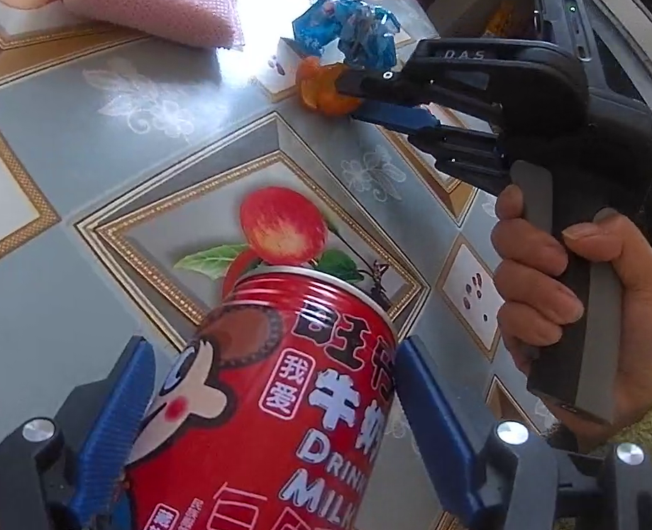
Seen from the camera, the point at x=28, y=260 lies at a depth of 12 centimeters.
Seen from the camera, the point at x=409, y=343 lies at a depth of 11 centimeters.
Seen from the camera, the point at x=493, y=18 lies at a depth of 96 centimeters.
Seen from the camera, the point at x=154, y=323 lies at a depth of 14 centimeters.
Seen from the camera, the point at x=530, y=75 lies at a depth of 15 centimeters.
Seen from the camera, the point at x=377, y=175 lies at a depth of 26 centimeters.
